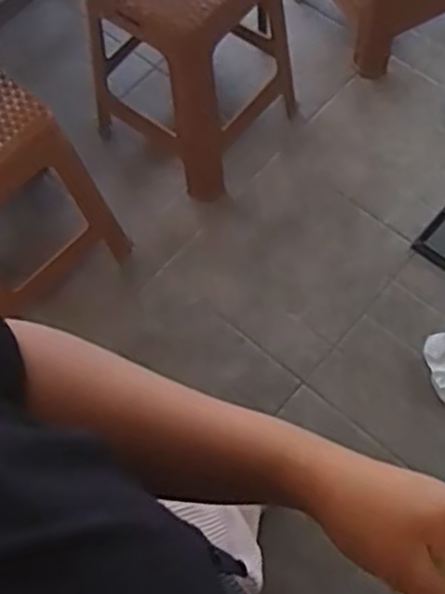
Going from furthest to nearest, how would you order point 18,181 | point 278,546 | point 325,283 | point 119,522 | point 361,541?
1. point 325,283
2. point 278,546
3. point 18,181
4. point 361,541
5. point 119,522

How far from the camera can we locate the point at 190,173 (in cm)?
170.5

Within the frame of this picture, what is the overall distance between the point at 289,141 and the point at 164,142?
1.000 ft

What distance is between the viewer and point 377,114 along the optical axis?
5.836 feet

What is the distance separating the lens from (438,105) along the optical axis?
1.753m

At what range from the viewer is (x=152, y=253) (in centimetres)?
169.7

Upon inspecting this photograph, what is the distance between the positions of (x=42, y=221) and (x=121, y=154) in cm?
30.7

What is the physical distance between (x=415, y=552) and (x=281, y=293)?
47.71 inches

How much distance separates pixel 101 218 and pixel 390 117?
2.450ft

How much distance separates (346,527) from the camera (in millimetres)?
389

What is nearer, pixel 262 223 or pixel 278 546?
pixel 278 546

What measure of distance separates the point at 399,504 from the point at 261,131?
1.463m

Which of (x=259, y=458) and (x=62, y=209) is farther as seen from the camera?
(x=62, y=209)

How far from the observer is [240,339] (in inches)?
61.20

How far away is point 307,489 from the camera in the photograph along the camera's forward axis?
15.51 inches

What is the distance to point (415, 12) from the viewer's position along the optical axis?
1.742 meters

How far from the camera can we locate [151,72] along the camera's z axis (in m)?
1.878

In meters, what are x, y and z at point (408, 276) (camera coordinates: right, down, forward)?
(0.396, -0.045, 1.602)

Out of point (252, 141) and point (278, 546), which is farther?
point (252, 141)

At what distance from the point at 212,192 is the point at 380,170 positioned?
15.30 inches

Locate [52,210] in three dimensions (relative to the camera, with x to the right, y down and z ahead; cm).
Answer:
(-39.5, -20.1, 173.4)

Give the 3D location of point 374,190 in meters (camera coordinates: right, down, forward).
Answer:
(0.345, -0.242, 1.697)

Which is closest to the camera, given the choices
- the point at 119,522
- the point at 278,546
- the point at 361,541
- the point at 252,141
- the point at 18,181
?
the point at 119,522
